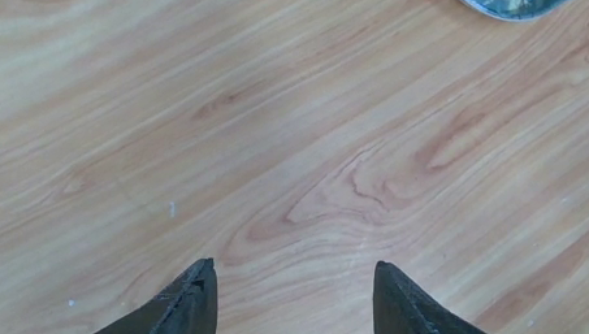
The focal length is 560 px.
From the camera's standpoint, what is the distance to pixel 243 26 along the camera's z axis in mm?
296

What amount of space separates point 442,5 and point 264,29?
0.104m

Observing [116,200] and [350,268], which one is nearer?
[116,200]

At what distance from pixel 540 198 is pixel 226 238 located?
180mm

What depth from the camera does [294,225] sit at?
0.943 feet

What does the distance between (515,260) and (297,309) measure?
12.8 cm

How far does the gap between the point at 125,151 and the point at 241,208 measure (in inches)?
2.47

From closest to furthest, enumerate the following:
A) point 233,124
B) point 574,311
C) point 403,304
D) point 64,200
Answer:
point 403,304 → point 64,200 → point 233,124 → point 574,311

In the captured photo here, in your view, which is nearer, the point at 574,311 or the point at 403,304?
the point at 403,304

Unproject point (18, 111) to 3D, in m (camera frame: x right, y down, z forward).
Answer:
(-0.130, -0.026, 0.267)

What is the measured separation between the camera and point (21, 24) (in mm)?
272

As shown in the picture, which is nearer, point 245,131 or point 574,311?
point 245,131

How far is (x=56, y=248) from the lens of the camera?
0.859 ft

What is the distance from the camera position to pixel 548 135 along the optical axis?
1.071ft

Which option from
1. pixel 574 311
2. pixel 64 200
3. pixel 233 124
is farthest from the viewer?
pixel 574 311

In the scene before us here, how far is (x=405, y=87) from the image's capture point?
1.020ft

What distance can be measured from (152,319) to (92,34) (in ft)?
0.704

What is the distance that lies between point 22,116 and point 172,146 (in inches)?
2.76

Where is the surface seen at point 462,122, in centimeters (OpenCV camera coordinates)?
(9.4, -2.4, 31.5)

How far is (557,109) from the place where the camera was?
0.330m

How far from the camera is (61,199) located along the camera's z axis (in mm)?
265

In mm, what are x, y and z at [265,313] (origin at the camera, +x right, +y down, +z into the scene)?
(-14, 74, 278)

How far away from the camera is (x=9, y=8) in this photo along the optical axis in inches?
10.72
